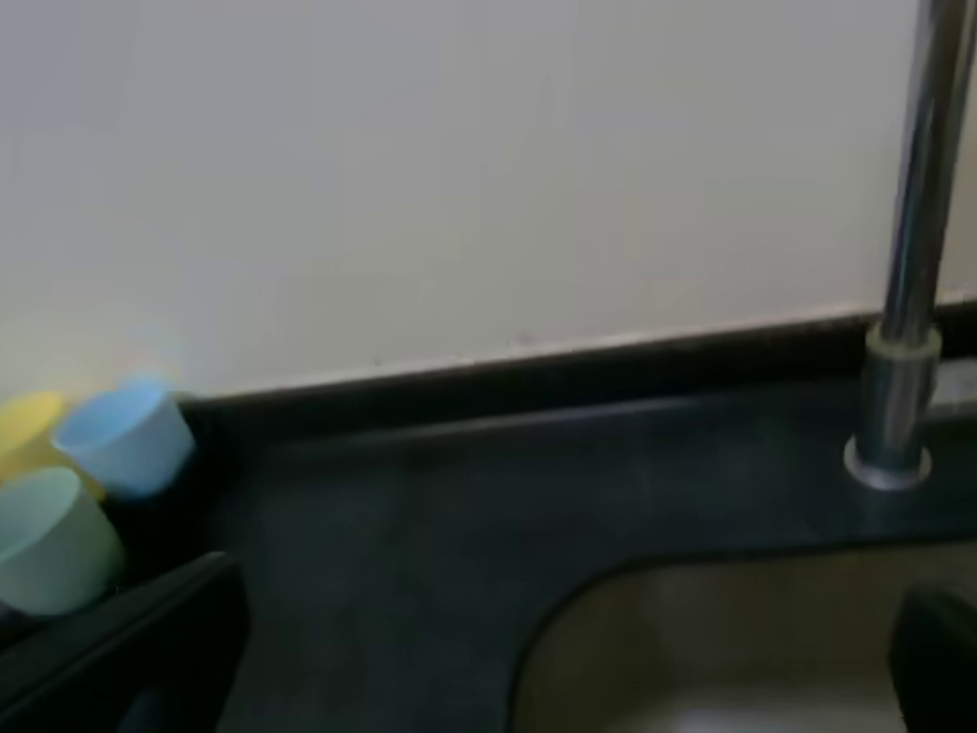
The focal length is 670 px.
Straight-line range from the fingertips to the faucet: 32.6 cm.
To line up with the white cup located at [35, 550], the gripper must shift left.
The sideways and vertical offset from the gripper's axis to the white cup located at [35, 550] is 31.1 cm to the left and 19.4 cm down.
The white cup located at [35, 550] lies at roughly 38.1 cm from the camera.
